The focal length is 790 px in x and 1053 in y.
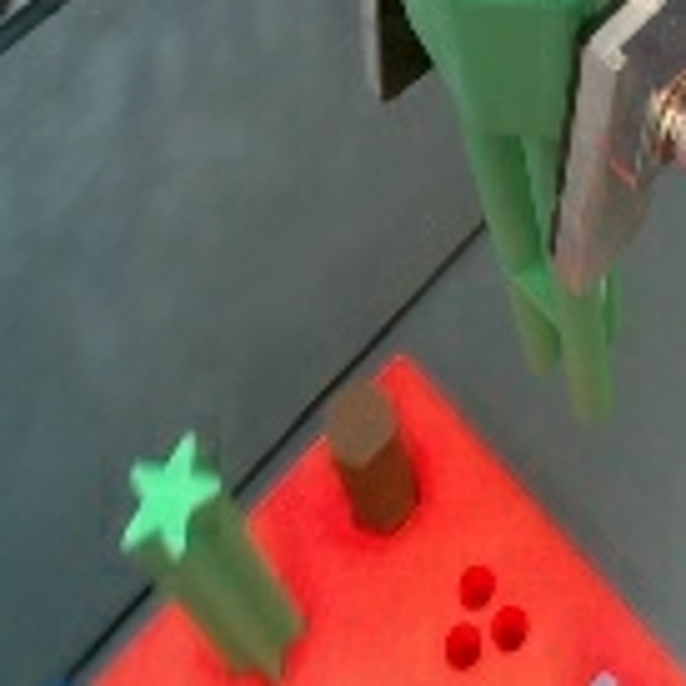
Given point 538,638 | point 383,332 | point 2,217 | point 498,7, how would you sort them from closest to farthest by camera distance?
1. point 498,7
2. point 538,638
3. point 2,217
4. point 383,332

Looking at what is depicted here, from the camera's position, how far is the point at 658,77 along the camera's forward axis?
0.101 m

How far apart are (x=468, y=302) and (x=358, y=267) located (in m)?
0.068

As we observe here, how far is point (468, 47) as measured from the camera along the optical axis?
0.381ft

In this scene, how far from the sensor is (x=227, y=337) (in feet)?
1.456

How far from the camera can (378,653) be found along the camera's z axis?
338 mm

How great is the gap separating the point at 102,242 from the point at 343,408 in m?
0.163

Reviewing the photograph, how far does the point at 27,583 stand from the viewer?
420 millimetres

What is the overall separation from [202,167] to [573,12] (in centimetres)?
34.8

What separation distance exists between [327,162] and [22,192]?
15.8cm

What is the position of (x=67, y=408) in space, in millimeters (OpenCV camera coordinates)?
(-139, 25, 422)

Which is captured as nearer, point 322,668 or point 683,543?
point 322,668

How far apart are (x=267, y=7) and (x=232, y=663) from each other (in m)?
0.262

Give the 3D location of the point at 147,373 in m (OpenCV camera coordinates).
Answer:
(-0.102, 0.012, 0.433)

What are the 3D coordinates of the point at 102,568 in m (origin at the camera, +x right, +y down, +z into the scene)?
(-0.123, 0.087, 0.429)

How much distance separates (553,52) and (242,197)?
342mm

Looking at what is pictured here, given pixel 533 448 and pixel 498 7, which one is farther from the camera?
pixel 533 448

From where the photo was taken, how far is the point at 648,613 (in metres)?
0.362

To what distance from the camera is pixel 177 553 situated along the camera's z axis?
26.7 cm

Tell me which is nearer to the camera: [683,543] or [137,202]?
[683,543]

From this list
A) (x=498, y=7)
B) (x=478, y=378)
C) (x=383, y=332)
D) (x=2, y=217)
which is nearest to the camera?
(x=498, y=7)

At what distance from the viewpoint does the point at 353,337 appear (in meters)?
0.464

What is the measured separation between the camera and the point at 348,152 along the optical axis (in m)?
0.458
